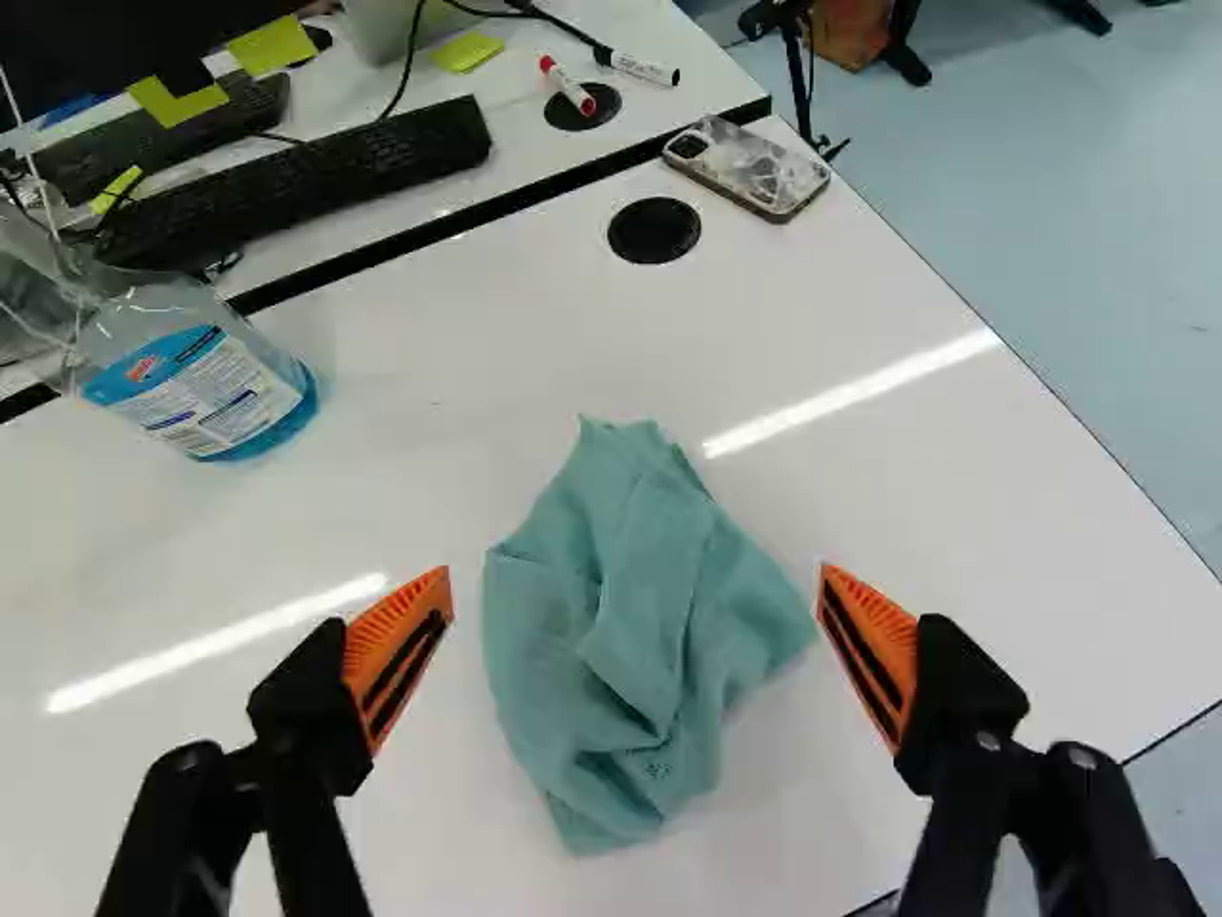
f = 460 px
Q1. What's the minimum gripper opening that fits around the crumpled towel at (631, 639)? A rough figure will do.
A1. roughly 18 cm

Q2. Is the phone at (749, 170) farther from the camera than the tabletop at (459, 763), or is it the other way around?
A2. the phone

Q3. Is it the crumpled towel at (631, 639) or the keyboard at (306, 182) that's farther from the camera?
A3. the keyboard

